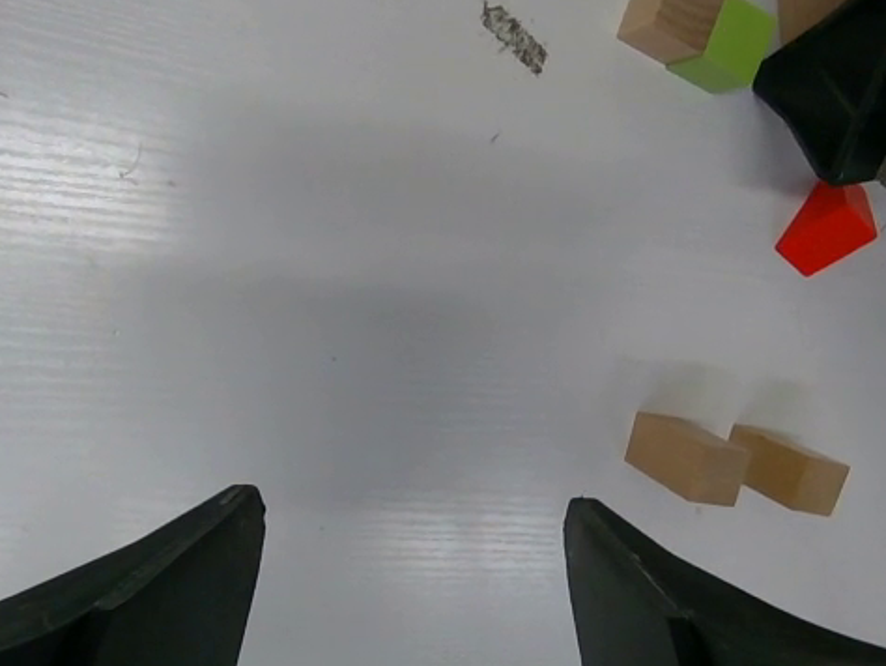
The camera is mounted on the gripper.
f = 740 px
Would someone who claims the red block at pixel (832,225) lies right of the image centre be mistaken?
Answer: no
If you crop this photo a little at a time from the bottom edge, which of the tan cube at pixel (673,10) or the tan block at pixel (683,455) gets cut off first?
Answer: the tan block
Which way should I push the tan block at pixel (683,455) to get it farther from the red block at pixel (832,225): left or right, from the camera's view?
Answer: left
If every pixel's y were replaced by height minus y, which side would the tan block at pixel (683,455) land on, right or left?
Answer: right
